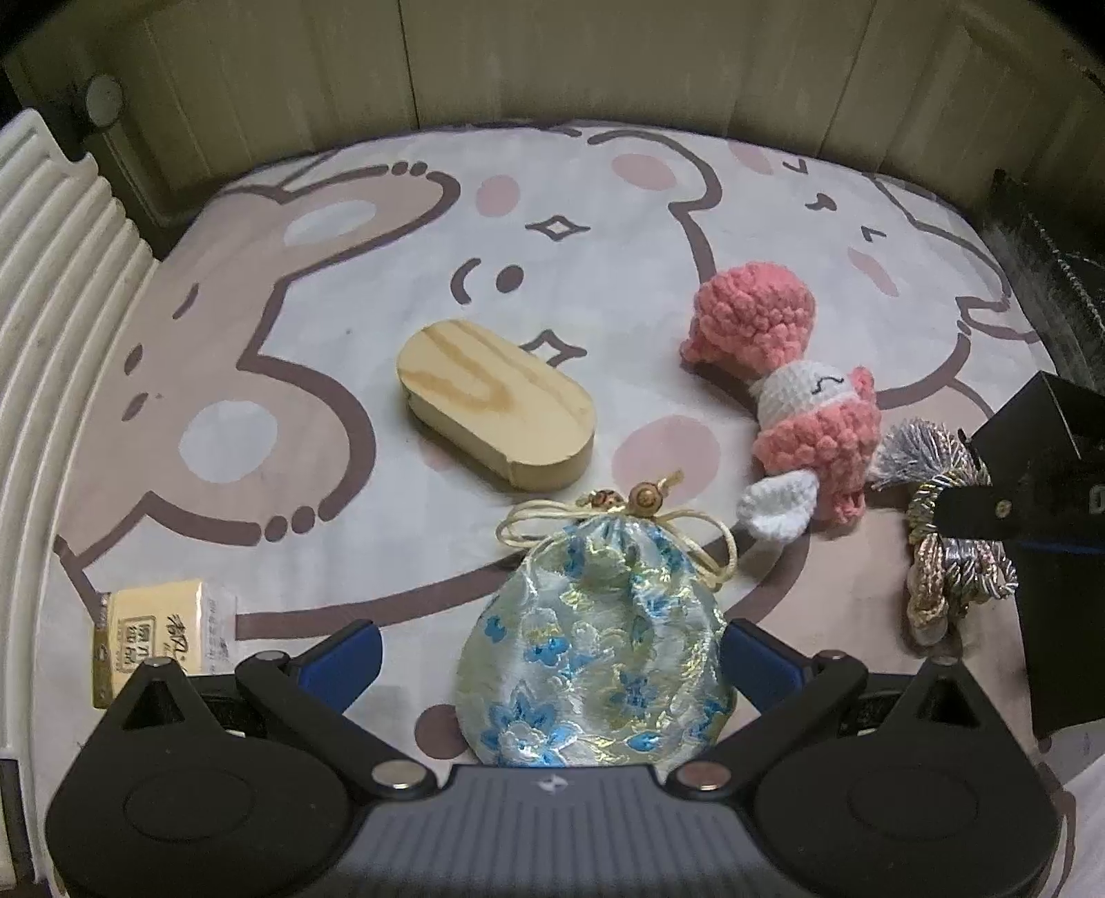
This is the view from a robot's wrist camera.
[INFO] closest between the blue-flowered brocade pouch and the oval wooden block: the blue-flowered brocade pouch
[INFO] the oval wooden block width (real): 4.8 cm
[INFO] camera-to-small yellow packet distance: 15.5 cm
